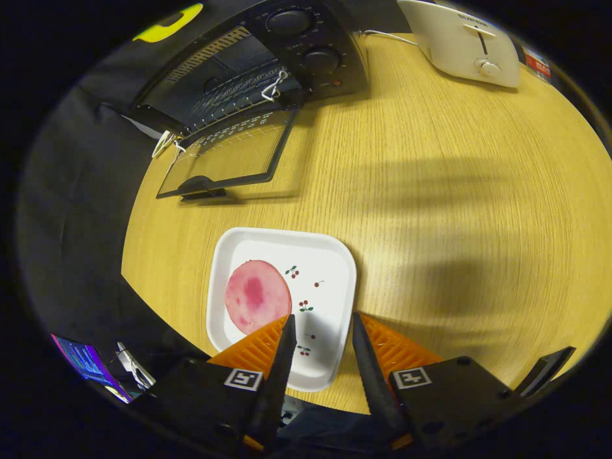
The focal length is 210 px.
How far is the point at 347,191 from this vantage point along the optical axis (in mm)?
177

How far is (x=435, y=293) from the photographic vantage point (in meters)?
0.12

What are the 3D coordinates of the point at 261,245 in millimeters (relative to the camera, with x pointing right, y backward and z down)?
(-43, -197, 18)

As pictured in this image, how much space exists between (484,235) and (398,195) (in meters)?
0.08

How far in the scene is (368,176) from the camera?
0.17m

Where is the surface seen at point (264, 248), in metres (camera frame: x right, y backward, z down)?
(-0.040, -0.195, 0.020)

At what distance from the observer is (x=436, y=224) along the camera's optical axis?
5.31 inches

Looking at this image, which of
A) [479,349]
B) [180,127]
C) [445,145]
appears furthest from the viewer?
[180,127]

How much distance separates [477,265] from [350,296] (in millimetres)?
101

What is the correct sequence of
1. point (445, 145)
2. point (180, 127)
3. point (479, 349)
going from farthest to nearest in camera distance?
point (180, 127) > point (445, 145) > point (479, 349)

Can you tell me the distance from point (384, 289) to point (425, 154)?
0.449 ft

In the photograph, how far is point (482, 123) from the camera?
122 millimetres

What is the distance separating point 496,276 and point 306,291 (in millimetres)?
156

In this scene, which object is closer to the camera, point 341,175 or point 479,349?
point 479,349

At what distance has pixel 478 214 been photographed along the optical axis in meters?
0.12

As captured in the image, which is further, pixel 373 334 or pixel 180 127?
pixel 180 127

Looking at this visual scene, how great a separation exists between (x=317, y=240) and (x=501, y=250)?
0.487 ft

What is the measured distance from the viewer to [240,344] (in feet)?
0.32

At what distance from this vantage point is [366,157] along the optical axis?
176mm

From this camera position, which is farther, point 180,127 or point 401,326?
point 180,127

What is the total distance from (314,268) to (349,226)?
0.05 m

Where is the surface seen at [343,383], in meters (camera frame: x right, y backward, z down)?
(0.027, -0.130, 0.155)

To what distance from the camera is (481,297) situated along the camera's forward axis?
0.10 meters
